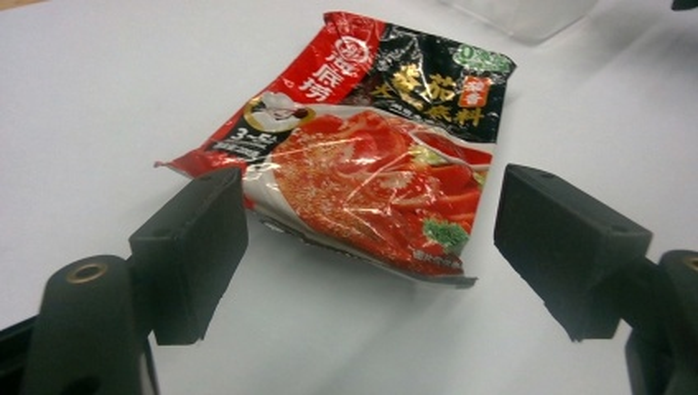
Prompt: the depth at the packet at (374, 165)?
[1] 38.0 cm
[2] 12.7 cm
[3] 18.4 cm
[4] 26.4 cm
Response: [3] 18.4 cm

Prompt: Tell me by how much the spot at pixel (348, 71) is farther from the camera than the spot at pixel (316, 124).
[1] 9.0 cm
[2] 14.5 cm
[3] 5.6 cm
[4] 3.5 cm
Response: [3] 5.6 cm

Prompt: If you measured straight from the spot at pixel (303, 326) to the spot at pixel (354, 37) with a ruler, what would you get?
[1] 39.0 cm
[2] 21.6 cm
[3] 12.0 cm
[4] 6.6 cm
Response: [2] 21.6 cm

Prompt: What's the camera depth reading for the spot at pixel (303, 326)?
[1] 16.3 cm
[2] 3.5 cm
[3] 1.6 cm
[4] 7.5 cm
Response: [1] 16.3 cm

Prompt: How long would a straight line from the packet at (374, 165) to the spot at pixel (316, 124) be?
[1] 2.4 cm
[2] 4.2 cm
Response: [2] 4.2 cm

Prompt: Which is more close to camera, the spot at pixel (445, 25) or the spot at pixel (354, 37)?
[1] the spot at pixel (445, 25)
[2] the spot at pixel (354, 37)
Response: [2] the spot at pixel (354, 37)

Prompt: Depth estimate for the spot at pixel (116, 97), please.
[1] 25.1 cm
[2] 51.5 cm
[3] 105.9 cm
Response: [1] 25.1 cm

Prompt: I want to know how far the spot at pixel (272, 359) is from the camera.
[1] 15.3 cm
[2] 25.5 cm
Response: [1] 15.3 cm

